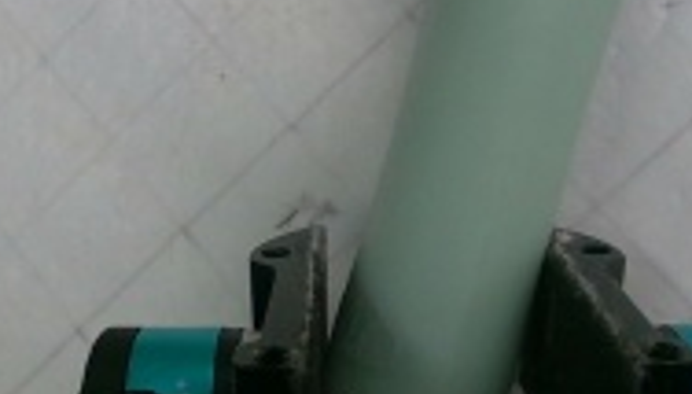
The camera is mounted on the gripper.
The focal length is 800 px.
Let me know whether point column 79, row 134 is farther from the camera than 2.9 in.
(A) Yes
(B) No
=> (A)
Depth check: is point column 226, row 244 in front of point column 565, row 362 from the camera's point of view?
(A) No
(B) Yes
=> (A)
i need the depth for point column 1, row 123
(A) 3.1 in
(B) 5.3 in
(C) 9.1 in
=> (B)
